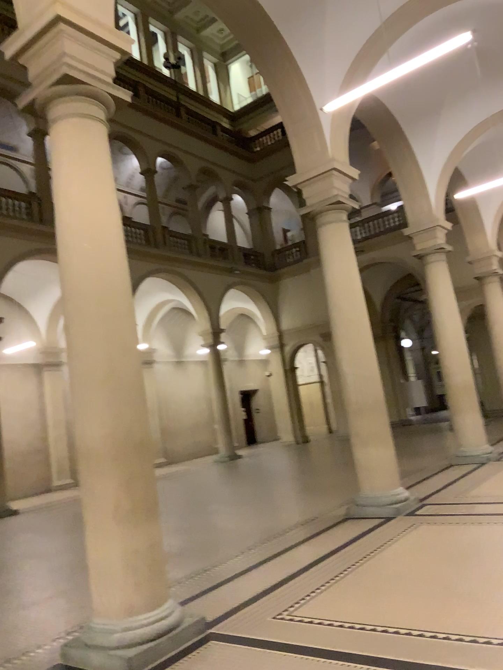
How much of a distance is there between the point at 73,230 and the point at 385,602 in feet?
11.5

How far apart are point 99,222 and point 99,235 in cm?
10

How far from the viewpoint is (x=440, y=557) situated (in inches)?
187

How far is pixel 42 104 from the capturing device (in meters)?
4.40

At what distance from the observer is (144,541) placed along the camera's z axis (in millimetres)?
3838

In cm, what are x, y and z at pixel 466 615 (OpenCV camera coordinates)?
(138, 184, 357)

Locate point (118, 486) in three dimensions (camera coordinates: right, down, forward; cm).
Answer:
(-91, 110, 385)

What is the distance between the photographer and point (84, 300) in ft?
13.2

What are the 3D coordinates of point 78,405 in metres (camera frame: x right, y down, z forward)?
(-1.22, 0.55, 3.97)

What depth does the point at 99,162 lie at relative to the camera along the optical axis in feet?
14.0

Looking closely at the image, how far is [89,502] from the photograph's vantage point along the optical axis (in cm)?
387

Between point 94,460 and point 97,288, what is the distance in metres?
1.23

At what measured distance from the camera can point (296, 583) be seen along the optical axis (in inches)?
181

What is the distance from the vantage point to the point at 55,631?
4.28 metres

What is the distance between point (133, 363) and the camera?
13.5ft

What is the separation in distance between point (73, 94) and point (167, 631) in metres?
4.02

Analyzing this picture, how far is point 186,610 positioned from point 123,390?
178cm
